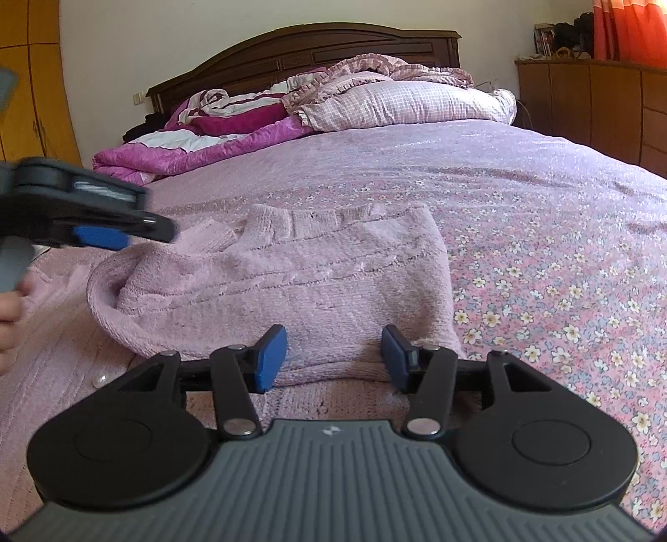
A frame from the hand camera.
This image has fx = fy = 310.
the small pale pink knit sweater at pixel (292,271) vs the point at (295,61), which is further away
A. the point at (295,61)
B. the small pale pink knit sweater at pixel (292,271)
A. the point at (295,61)
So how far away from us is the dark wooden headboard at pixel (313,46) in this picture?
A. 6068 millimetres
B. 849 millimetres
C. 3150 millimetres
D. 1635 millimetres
D. 1635 millimetres
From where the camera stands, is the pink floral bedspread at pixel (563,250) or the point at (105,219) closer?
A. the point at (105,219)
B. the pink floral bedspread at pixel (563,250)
A. the point at (105,219)
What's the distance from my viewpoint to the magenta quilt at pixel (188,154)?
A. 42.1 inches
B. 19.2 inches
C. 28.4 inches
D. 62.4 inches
A. 42.1 inches
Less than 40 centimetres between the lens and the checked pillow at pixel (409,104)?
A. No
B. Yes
A. No
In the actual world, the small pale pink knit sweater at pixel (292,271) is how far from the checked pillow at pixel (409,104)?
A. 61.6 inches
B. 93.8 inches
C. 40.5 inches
C. 40.5 inches
